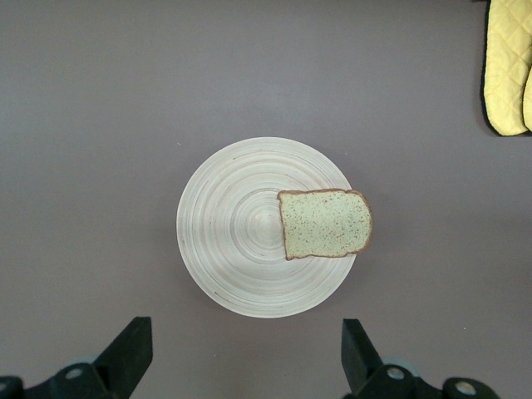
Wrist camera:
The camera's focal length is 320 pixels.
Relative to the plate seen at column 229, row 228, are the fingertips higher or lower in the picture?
lower
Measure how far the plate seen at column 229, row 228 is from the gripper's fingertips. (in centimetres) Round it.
39 centimeters
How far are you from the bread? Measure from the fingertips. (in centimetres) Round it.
36 centimeters
